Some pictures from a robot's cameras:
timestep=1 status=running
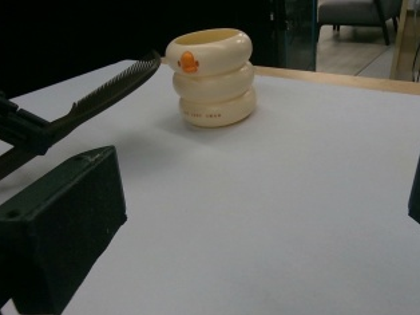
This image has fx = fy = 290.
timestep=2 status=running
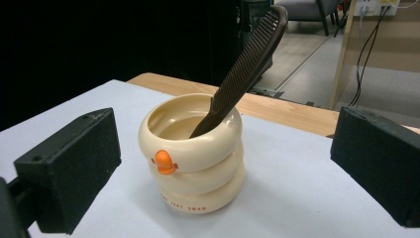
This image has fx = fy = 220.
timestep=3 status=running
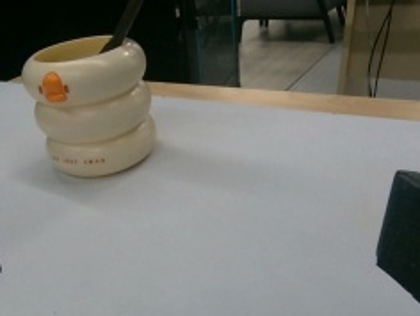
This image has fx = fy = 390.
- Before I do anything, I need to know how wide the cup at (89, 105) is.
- About 9.6 cm
